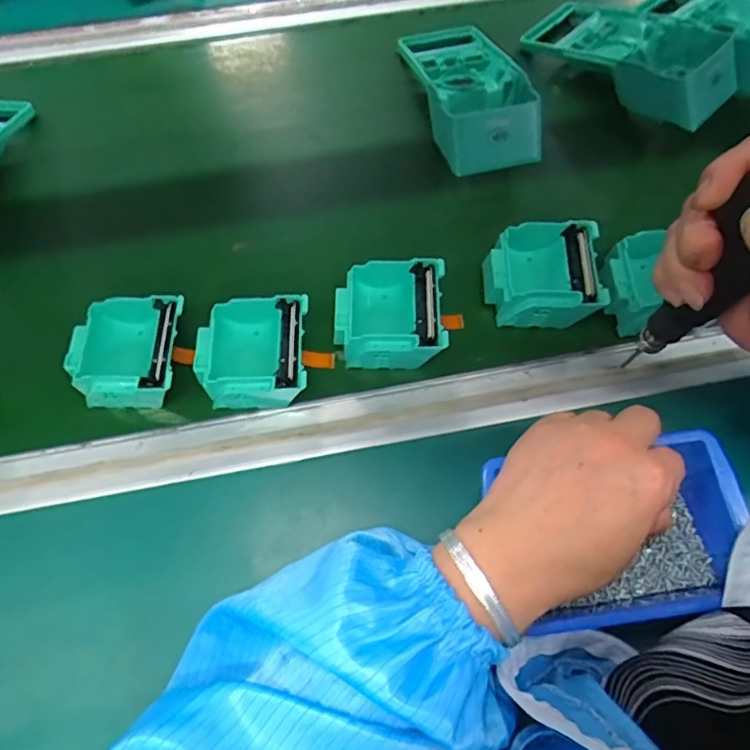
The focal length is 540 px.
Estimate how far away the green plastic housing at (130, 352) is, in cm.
39.1
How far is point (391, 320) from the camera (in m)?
0.377
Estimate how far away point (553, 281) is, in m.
0.392
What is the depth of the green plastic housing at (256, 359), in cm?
38.7
